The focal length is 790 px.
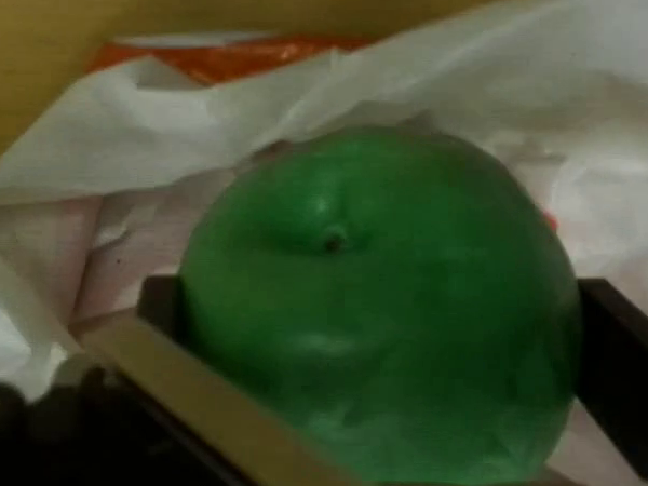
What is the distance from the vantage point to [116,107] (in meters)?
0.226

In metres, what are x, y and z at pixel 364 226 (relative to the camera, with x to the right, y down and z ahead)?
(0.007, -0.003, 0.145)

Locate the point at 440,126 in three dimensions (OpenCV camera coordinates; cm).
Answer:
(3.0, -3.1, 21.5)

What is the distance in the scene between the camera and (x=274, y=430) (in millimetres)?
97

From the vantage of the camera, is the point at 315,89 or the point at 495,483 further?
the point at 315,89

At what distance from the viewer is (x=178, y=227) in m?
0.248

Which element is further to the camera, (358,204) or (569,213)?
(569,213)

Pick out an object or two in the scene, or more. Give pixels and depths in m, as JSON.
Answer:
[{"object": "green apple", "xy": [376, 239], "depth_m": 0.142}]

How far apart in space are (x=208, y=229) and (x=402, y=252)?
3.8cm

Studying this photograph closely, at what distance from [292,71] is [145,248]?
0.079 m

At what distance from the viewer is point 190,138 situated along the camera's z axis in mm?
216

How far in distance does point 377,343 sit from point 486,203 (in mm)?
35

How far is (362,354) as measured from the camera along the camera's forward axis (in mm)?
129

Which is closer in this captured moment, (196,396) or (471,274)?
(196,396)

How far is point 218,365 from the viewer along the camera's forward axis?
13.4 centimetres

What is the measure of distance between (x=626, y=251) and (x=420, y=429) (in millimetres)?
143

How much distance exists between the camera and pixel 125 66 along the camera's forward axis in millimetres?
223

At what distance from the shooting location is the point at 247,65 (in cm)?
23.8
